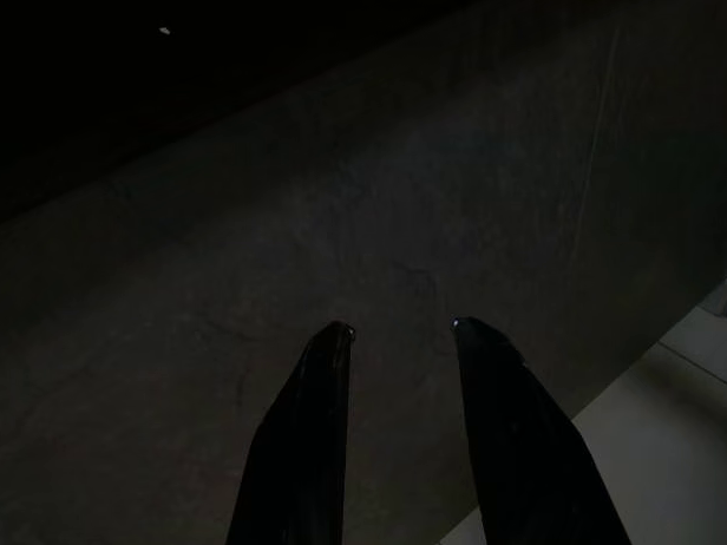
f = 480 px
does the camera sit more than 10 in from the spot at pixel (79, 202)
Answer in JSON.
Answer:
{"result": false}
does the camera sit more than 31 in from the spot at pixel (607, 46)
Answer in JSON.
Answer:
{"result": false}
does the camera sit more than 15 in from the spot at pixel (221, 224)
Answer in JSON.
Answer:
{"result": false}
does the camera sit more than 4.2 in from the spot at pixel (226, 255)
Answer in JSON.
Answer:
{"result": true}
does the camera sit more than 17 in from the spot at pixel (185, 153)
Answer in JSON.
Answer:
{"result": false}
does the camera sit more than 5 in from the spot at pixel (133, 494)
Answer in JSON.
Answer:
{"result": true}
